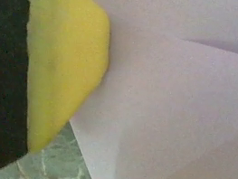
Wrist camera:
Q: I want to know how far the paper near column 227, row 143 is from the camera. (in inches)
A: Around 3.1 inches.
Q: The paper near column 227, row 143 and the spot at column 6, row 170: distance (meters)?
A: Around 0.071 meters.
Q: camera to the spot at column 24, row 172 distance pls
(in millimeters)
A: Around 109 millimeters.
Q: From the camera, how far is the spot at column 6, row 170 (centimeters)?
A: Around 11.3 centimeters.
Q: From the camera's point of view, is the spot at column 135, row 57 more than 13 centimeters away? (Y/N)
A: N.
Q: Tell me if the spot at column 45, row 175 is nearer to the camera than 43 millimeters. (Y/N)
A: N.
